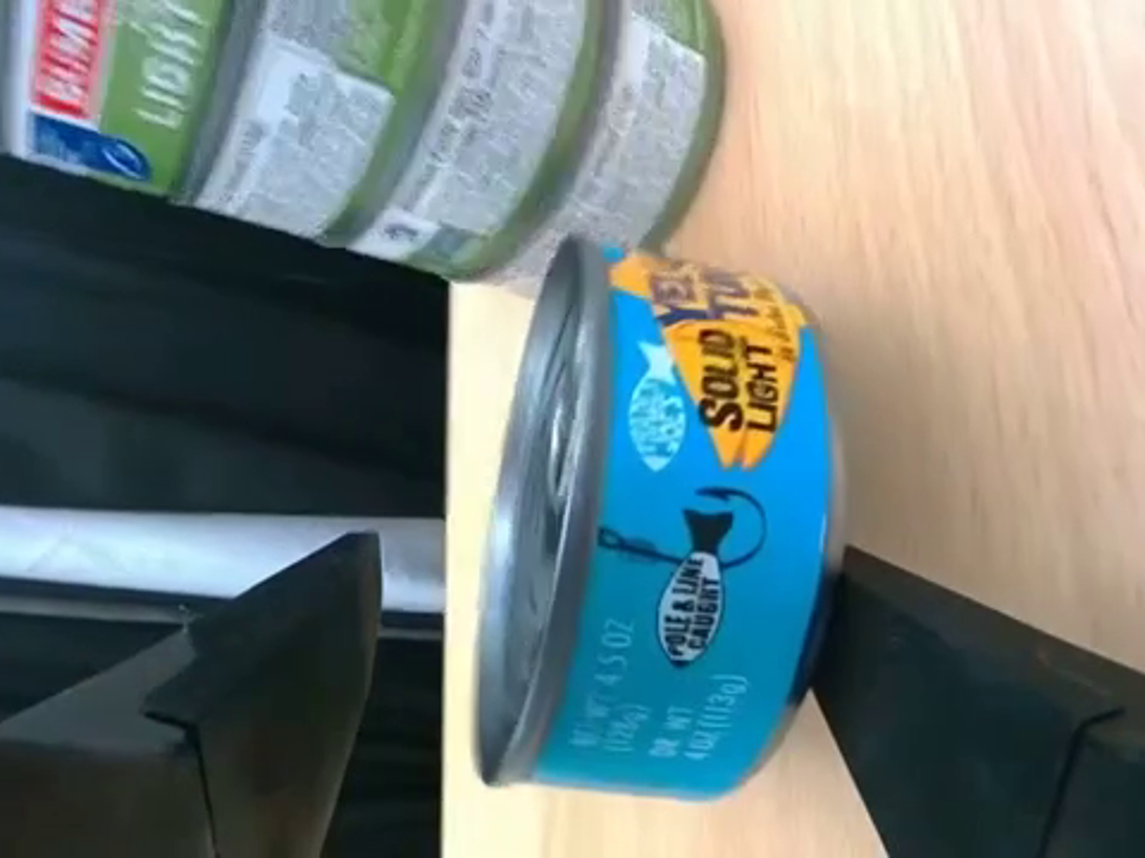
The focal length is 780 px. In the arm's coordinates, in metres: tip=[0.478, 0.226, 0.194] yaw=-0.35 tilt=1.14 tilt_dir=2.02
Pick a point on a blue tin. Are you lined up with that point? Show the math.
Blue tin: pixel (673, 511)
Where the gripper would land if lowered straight down: (595, 571)
Error right in the picture: about 0.023 m
Error up in the picture: about 0.003 m
Picture right, in the arm's axes = (cos(yaw), sin(yaw)) = (cos(-0.35), sin(-0.35)) = (0.939, -0.343)
Picture up, in the arm's axes = (-sin(yaw), cos(yaw)) = (0.343, 0.939)
Move = error right * picture right + error up * picture up = 0.023 * (0.939, -0.343) + 0.003 * (0.343, 0.939) = (0.023, -0.005) m
New position = tip + move = (0.478, 0.226) + (0.023, -0.005) = (0.501, 0.221) m
Distance to move = sqrt(0.023^2 + (-0.005)^2) = 0.024 m
Lined up (within 0.02 m)? 0.024 >= 0.02, so no
